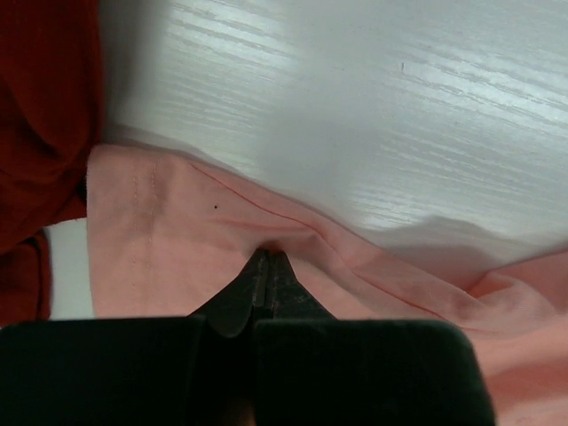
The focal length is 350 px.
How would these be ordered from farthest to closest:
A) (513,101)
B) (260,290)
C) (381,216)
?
(381,216) > (513,101) > (260,290)

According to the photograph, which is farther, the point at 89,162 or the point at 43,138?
the point at 89,162

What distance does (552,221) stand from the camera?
0.14 m

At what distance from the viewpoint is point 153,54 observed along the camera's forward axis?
0.12 meters

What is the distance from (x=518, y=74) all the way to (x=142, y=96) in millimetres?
130

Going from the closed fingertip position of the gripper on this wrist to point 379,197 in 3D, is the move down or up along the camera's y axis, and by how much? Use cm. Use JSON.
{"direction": "up", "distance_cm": 2.4}

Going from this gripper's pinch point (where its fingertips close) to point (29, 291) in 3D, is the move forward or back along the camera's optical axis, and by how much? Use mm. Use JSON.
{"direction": "forward", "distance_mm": 25}

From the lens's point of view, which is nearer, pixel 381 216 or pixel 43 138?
pixel 43 138

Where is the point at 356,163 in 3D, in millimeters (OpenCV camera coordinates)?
(26, -21, 132)

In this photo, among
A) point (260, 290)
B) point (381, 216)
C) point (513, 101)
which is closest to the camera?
point (260, 290)

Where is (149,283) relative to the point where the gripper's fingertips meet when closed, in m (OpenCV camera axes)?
(-0.061, 0.016, 0.019)

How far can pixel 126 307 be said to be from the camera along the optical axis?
17.8 cm

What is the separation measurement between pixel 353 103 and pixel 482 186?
5.9cm

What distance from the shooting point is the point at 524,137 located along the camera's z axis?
0.12 metres

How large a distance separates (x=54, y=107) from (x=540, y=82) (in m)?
0.15

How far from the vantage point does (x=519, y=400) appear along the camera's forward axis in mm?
176

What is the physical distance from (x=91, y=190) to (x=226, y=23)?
0.270 feet

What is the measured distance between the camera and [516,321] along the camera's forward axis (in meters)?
0.14

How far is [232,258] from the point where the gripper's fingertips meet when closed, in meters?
0.02

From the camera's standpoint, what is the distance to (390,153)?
0.13m

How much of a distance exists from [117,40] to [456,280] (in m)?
0.16

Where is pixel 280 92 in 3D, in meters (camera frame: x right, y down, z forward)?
(-0.002, -0.044, 0.122)

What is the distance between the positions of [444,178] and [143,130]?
0.12 meters

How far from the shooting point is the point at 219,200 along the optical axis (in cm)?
14.2

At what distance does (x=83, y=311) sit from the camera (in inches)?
7.37

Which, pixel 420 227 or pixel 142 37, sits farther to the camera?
pixel 420 227

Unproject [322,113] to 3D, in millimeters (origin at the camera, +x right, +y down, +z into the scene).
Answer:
(13, -37, 124)
